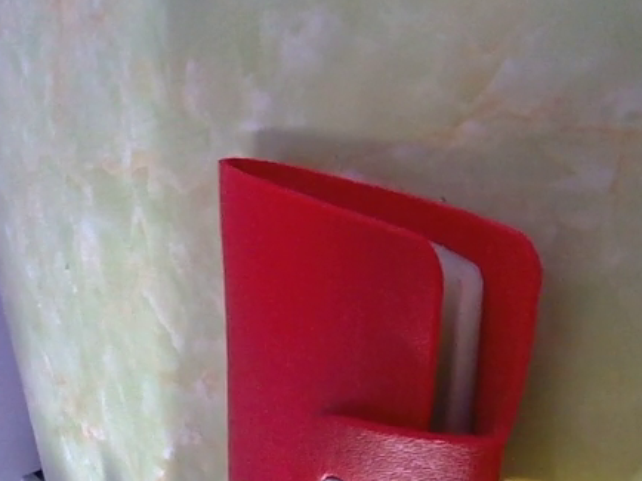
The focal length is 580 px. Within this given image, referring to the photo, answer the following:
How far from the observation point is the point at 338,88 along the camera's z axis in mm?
118

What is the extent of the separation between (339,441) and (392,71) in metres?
0.067

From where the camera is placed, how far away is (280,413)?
0.119 m

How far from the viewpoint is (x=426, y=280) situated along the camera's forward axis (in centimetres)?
8.4

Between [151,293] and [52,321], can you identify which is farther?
[52,321]

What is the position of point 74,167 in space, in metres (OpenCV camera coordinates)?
(-0.103, -0.030, 0.252)

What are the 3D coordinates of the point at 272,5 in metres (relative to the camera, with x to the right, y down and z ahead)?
(-0.010, -0.051, 0.130)

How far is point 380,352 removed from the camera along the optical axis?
93 millimetres

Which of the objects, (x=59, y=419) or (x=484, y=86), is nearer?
(x=484, y=86)

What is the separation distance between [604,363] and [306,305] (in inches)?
2.04

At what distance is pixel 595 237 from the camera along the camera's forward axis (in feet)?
0.262

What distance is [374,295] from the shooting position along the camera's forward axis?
0.305ft

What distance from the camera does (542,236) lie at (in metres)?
0.087

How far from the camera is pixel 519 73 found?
8.6 cm

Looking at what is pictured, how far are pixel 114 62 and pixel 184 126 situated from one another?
50 millimetres

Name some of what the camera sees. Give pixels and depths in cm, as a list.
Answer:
- card holder (363, 358): 9.6 cm

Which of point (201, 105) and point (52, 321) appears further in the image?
point (52, 321)

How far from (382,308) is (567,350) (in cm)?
3.0
